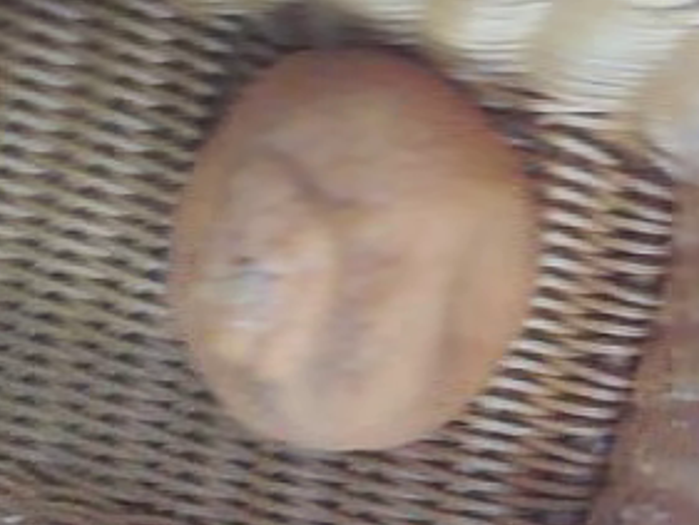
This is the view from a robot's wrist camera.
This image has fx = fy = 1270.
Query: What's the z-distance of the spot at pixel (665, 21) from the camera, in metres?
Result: around 0.219 metres
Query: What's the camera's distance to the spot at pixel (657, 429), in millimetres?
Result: around 285 millimetres
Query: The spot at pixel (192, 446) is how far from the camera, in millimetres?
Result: around 308 millimetres
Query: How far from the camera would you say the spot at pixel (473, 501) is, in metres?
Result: around 0.302 metres
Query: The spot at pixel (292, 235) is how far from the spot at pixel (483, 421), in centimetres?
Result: around 8.4 centimetres
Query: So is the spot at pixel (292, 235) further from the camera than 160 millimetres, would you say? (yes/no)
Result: yes
